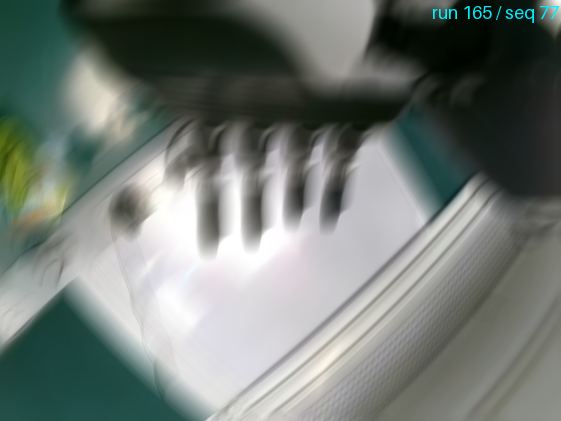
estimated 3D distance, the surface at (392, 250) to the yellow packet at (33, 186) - 797 mm.
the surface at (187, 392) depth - 688 mm.
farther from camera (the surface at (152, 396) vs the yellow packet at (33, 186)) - The surface at (152, 396).
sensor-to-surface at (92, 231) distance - 550 mm.
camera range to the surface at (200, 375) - 696 mm.
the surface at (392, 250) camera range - 834 mm.
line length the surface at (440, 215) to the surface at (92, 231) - 822 mm.
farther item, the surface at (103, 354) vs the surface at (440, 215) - The surface at (440, 215).
